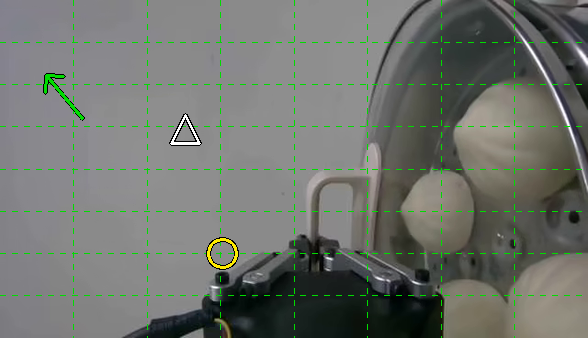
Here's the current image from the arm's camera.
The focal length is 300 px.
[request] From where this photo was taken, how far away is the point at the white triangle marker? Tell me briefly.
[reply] Roughly 54.3 centimetres from the viewpoint.
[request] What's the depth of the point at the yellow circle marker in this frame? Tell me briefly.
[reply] Maybe 58.8 centimetres.
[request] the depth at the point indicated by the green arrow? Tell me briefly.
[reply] It's roughly 52.9 centimetres from the lens.
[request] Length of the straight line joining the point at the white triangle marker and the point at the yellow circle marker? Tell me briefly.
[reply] Somewhere around 24.6 centimetres.
